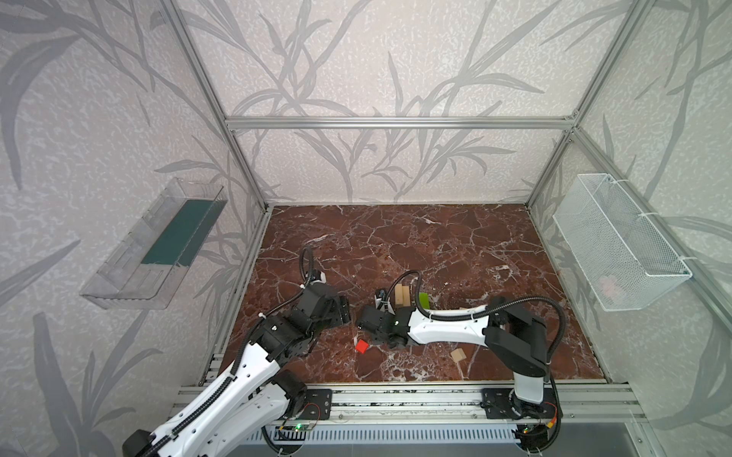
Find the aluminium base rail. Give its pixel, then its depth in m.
(410, 405), 0.765 m
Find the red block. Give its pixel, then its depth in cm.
(361, 345), 84.9 cm
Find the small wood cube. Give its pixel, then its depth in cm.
(458, 355), 82.6 cm
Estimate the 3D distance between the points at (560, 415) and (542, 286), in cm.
39.7
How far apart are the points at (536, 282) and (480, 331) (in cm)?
63.8
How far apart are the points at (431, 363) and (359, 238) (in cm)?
52.4
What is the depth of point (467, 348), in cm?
84.7
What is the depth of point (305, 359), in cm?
82.9
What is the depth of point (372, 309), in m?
0.678
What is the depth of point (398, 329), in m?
0.624
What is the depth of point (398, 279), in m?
0.796
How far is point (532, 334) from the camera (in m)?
0.494
